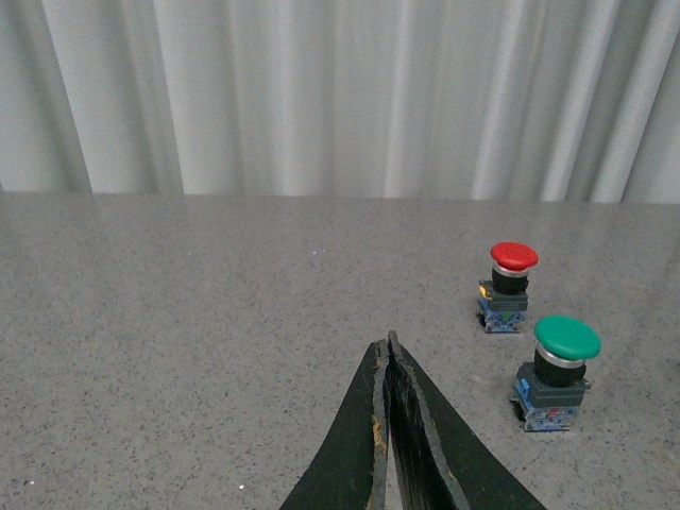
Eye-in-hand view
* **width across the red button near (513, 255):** 3.8 cm
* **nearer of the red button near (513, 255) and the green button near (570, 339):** the green button
